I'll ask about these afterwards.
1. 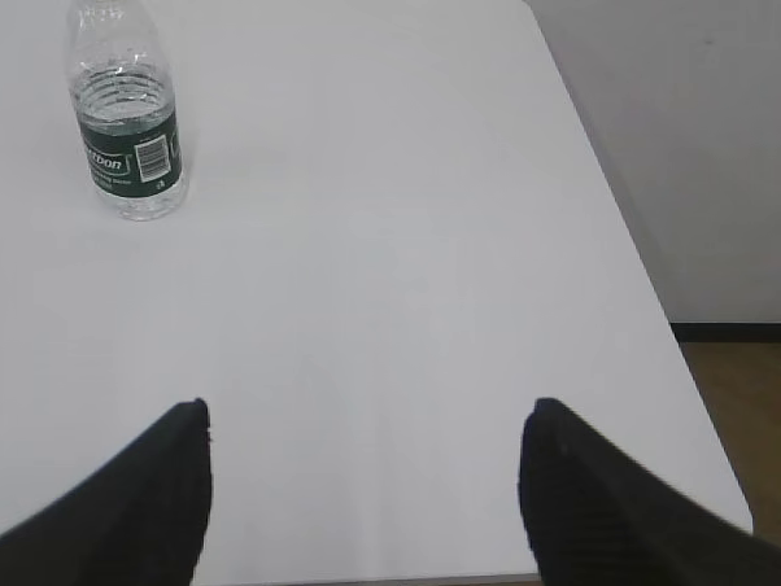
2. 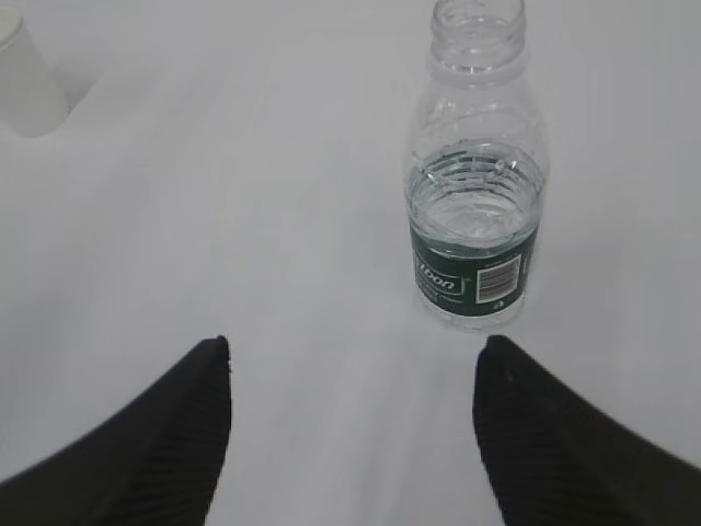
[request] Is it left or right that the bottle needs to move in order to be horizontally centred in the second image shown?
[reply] Left.
